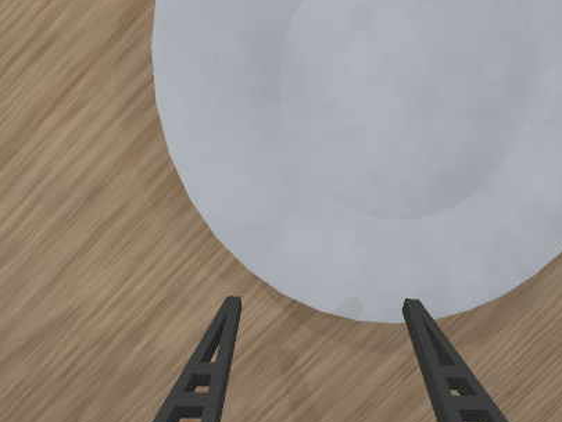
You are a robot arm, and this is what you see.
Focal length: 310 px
Between the spot at pixel [33, 0] and the plate near [401, 71], the distance is 14 cm.
The plate near [401, 71] is at a depth of 12 cm.
Between the spot at pixel [236, 106] and the spot at pixel [50, 293], the one that comes first in depth is the spot at pixel [236, 106].
By my estimate, the spot at pixel [33, 0] is 11 cm from the camera.
The camera sees the spot at pixel [394, 243] at a depth of 13 cm.
Between the spot at pixel [479, 142] and the spot at pixel [548, 410], the more distant from the lens is the spot at pixel [548, 410].
